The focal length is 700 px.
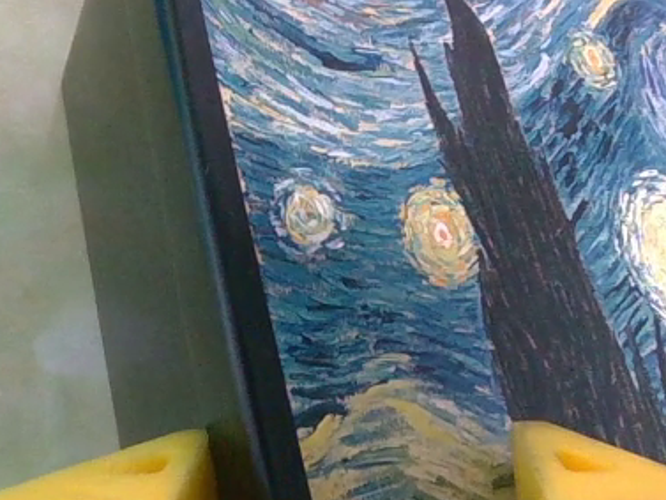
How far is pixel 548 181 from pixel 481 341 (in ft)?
0.107

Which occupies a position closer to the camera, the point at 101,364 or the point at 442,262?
the point at 442,262

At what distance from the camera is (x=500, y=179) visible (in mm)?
110

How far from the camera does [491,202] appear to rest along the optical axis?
0.107m

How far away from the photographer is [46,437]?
14.7cm

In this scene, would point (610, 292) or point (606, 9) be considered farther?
point (606, 9)

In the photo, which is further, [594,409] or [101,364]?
[101,364]

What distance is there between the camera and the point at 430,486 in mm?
89

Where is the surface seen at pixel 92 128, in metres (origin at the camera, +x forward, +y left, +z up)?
(0.141, 0.049, 0.025)

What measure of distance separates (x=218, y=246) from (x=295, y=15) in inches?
1.50

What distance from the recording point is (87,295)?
15.7cm

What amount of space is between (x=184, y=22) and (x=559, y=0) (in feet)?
0.251

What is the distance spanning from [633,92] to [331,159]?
0.072 metres

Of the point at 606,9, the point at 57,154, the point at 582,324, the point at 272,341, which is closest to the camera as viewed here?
the point at 272,341

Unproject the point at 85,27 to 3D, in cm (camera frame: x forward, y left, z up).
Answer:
(14.1, 5.1, 4.6)

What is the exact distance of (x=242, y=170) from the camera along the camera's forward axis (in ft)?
0.292

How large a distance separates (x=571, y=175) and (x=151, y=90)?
0.070 metres

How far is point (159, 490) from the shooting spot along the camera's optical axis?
7.5cm

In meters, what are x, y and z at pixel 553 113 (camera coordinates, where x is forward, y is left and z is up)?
(0.120, -0.039, 0.024)

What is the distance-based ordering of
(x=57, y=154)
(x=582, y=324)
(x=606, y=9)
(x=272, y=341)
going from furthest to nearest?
(x=57, y=154) → (x=606, y=9) → (x=582, y=324) → (x=272, y=341)

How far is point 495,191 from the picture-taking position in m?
0.108

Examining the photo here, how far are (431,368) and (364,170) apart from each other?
0.094 ft

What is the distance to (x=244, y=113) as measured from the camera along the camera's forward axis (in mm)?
92
